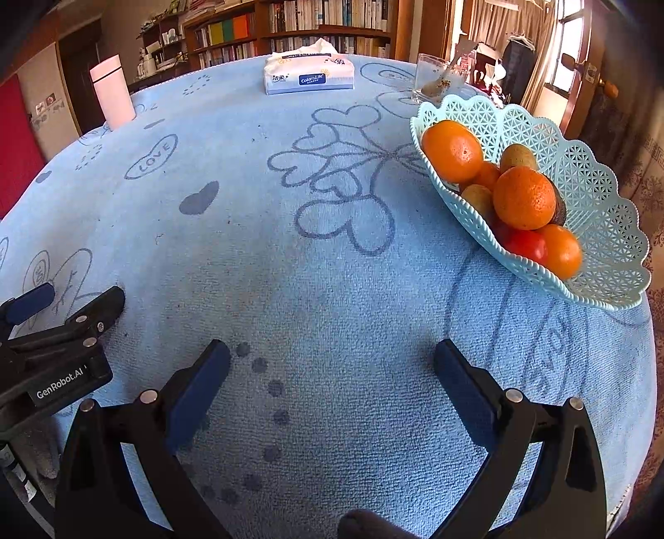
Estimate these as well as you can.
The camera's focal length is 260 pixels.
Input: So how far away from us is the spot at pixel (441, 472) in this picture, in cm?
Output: 7.4
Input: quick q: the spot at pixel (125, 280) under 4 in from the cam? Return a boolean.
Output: false
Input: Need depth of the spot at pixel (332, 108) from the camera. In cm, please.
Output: 24.7
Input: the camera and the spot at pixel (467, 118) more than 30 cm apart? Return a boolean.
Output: false
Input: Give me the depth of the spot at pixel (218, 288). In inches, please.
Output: 5.0
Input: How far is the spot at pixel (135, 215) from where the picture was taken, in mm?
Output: 163
